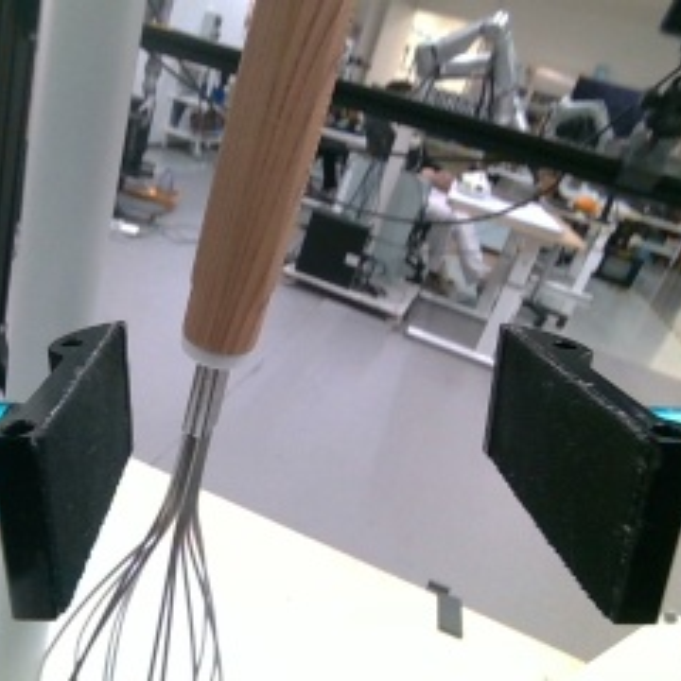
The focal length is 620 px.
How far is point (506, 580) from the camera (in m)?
1.527
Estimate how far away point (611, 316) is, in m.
4.363
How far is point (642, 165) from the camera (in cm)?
76.5
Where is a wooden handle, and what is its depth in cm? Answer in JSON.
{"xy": [299, 29], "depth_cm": 10.3}
